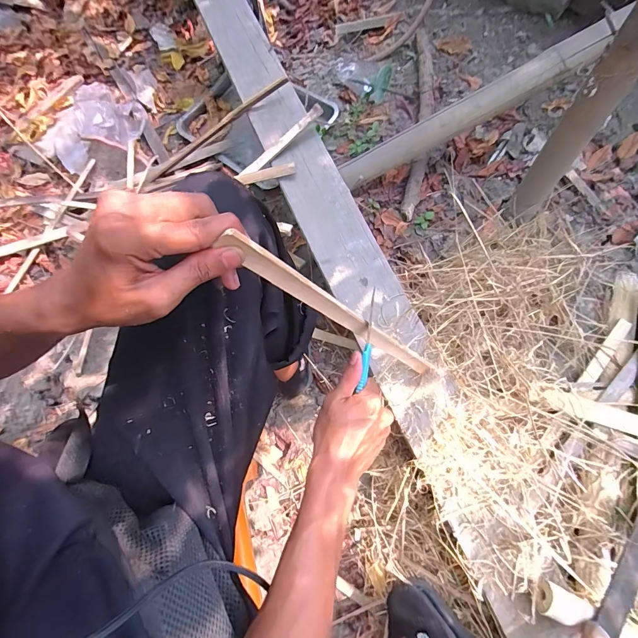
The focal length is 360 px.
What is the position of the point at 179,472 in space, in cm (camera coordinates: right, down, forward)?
(-12.8, 14.2, 33.0)

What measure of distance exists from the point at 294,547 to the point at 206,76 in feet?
4.333

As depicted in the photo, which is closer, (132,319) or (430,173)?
(132,319)

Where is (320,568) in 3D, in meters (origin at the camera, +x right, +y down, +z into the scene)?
(0.001, 0.205, 0.293)

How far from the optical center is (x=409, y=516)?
59.3 centimetres

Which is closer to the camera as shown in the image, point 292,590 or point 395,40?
point 292,590

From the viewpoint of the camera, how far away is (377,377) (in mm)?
571

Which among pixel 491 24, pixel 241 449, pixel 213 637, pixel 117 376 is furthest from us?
pixel 491 24

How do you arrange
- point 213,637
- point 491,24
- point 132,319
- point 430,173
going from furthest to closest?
point 491,24, point 430,173, point 213,637, point 132,319

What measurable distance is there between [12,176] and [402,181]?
1.094 metres

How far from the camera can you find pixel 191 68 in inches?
45.28

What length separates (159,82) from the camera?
1133 millimetres

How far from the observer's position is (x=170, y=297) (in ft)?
0.718

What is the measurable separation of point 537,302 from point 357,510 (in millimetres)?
534

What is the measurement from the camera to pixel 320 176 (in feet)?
2.264

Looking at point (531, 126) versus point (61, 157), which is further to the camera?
point (61, 157)

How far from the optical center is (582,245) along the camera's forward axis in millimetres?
738

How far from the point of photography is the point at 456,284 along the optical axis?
68.7 centimetres

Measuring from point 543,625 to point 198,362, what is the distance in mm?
566

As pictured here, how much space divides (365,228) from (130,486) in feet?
1.687

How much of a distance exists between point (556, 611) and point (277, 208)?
899 millimetres

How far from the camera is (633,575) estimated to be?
0.475 meters

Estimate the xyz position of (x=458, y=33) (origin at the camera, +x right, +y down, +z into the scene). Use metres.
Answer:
(0.390, -0.802, 1.003)
